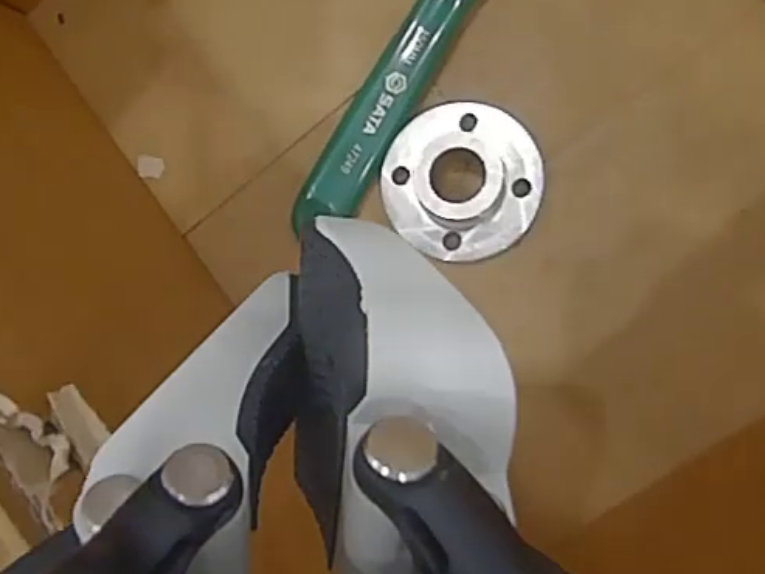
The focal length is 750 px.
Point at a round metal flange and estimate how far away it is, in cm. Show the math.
Pixel: (464, 172)
Edges: (380, 182), (543, 182)
Span in pixels = 543 − 380 = 163 px
Physical span ≈ 5.7 cm
Depth = focal length × physical span ÷ span in pixels = 750 × 5.7 ÷ 163 = 26.2 cm
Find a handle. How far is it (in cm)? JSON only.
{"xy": [416, 53], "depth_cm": 25.6}
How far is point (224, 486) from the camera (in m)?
0.084
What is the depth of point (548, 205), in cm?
25.6
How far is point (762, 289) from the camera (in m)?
0.237
